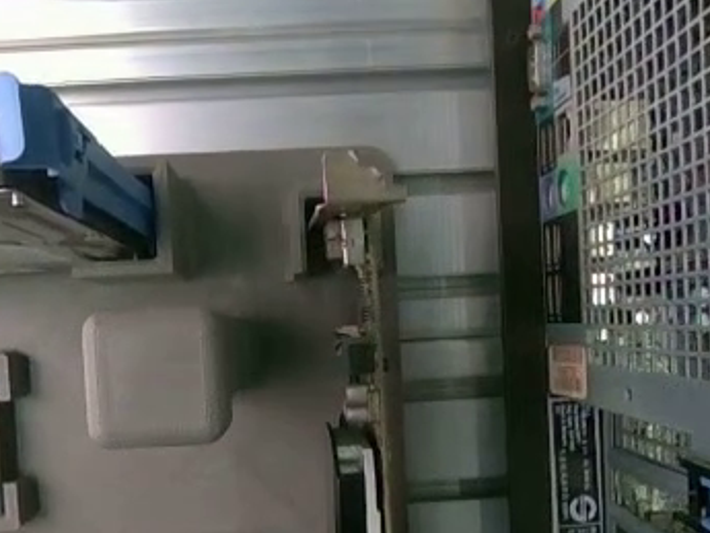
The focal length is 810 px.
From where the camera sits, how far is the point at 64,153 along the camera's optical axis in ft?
0.534

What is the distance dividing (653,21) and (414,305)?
0.140 metres

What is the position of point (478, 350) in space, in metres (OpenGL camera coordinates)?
(0.048, -0.033, -0.315)

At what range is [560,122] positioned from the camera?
0.277 meters

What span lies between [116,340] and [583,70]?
16.7 cm

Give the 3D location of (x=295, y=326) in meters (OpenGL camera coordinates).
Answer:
(-0.023, -0.023, -0.307)

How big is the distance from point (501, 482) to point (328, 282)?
0.103 meters

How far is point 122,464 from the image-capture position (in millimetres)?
298

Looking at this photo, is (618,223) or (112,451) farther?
(112,451)

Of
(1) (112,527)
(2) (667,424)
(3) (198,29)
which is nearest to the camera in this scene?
(2) (667,424)

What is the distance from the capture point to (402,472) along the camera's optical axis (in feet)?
0.993

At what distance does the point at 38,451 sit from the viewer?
29.6cm

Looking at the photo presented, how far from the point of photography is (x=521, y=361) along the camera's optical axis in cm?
29.8

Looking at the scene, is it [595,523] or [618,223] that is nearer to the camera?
[618,223]

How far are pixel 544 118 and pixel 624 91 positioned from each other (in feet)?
0.221

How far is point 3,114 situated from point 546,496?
0.229 meters

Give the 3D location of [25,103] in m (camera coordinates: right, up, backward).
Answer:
(-0.060, 0.029, -0.149)

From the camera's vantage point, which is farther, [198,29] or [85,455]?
[198,29]

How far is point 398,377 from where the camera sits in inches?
12.06

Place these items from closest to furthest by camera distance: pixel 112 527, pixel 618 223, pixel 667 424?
1. pixel 667 424
2. pixel 618 223
3. pixel 112 527

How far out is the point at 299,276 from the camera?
300 millimetres

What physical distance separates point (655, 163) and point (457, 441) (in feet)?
0.471

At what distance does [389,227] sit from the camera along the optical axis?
0.314m
